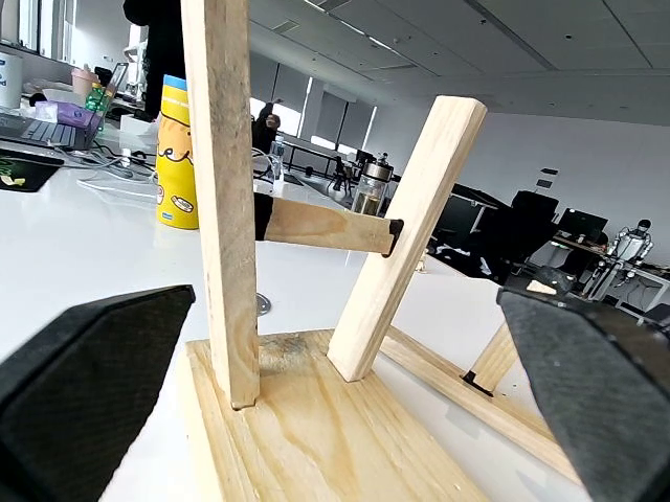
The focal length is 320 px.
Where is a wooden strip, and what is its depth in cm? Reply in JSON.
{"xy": [445, 141], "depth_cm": 21.5}
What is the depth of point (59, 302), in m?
0.264
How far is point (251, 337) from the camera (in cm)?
17.4
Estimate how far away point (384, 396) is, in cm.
23.3
